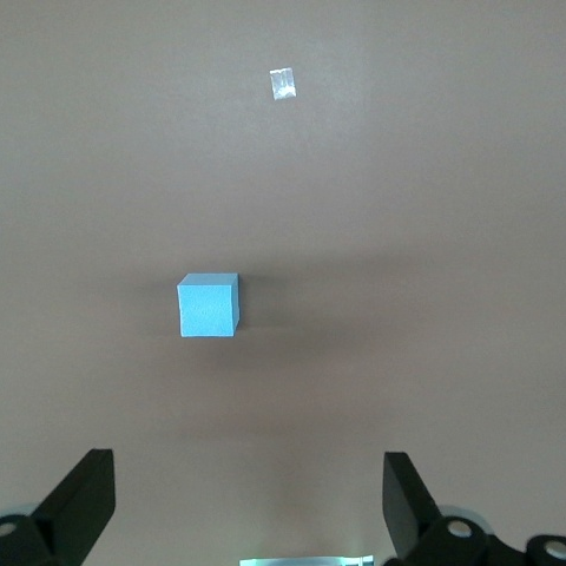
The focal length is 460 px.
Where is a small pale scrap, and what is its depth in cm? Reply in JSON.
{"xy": [282, 77], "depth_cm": 49.2}
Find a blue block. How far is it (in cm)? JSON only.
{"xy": [209, 295], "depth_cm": 51.0}
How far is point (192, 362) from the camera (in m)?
0.587
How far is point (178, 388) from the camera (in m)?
0.597
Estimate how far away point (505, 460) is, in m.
0.625
